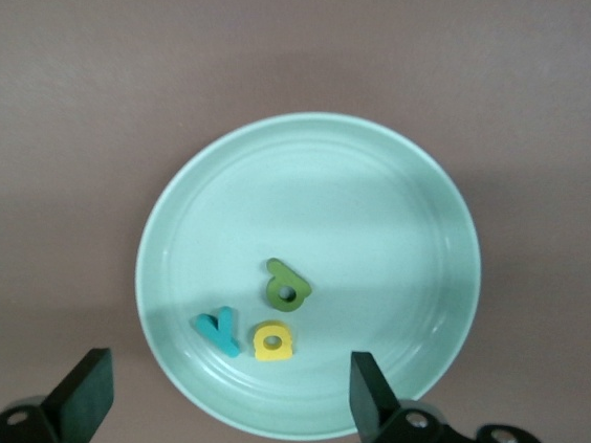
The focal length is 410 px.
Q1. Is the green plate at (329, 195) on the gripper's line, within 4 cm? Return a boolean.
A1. False

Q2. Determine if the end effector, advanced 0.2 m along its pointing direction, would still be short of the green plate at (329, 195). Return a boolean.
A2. False

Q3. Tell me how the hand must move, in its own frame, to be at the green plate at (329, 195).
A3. Right by 5.2 cm; up by 6.1 cm; forward by 8.6 cm

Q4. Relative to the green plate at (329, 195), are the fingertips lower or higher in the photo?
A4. Lower

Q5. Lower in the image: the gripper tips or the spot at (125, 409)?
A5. The spot at (125, 409)

